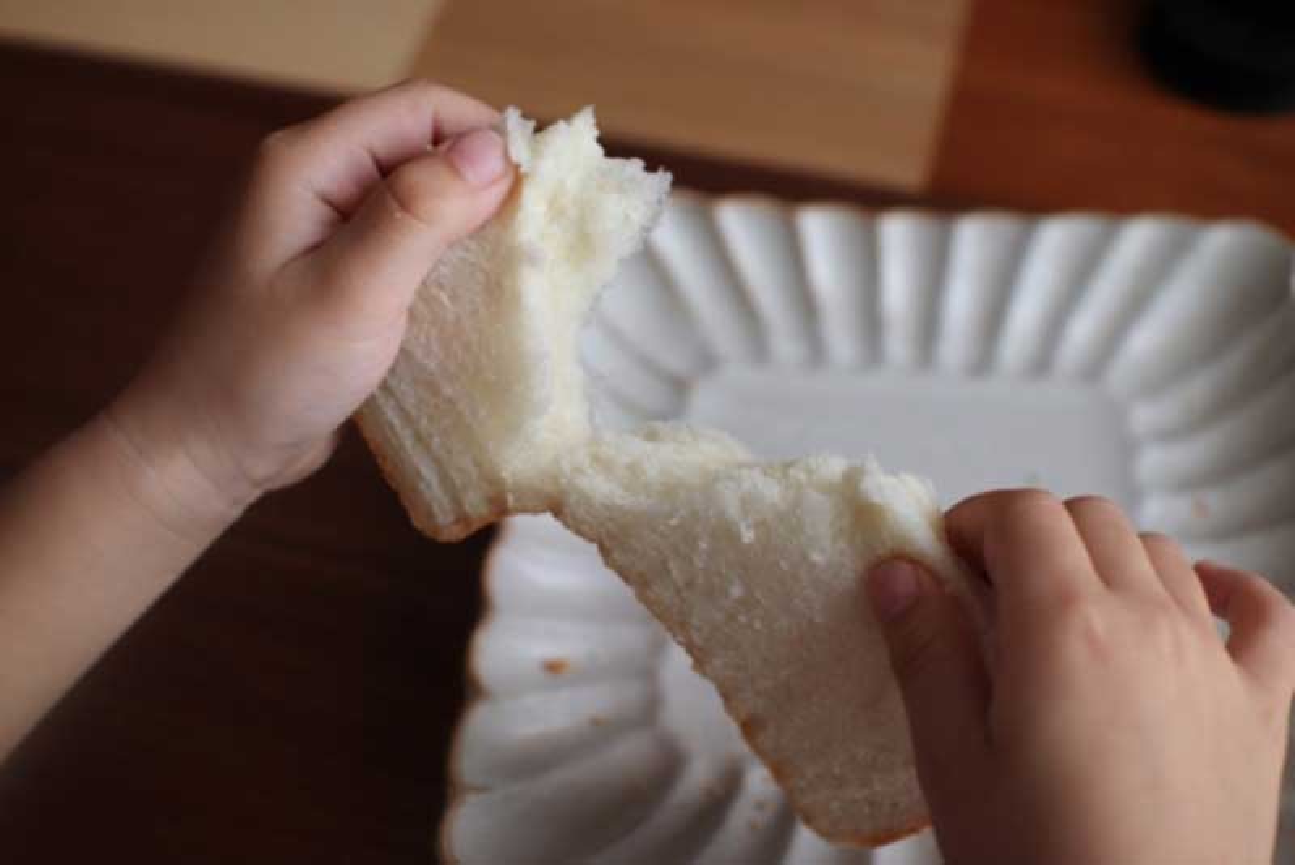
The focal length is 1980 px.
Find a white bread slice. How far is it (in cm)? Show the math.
Pixel: (658, 488)
Endpoints: (457, 248), (923, 818)
Size in the image = √((923 − 457)² + (818 − 248)²) = 736 px
True size ≈ 13.0 cm
Depth = focal length × true size / size in the image = 1980 × 13.0 / 736 = 35.0 cm
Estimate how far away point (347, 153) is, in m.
0.36
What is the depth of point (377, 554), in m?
0.42
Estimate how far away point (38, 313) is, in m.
0.47
